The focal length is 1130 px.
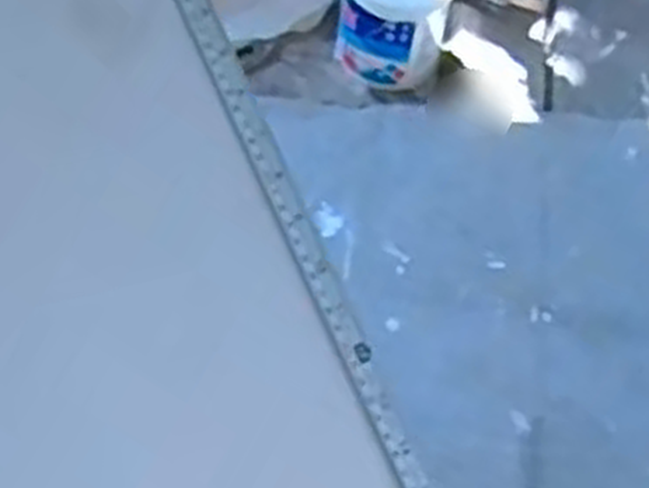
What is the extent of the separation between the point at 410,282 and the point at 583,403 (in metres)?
0.311

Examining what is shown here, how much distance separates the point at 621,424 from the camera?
152.3 cm

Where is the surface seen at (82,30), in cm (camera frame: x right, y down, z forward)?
(-13.0, -11.3, 61.9)

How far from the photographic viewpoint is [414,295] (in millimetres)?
1665

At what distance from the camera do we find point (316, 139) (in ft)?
6.018

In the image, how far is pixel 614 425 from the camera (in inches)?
59.99

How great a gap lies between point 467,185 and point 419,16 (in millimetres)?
271

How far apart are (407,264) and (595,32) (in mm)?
564

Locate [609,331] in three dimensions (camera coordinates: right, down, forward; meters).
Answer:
(0.414, 0.128, 1.635)

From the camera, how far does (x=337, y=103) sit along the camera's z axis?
6.207ft

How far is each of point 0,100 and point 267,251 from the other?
16.7cm

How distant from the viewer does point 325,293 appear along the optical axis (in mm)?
568

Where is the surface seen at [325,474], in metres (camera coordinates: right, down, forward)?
(0.001, 0.113, 0.545)

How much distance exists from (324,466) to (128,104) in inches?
8.52

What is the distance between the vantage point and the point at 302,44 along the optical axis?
1.960m

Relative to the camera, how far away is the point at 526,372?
62.43 inches

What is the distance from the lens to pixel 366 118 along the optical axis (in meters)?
1.881
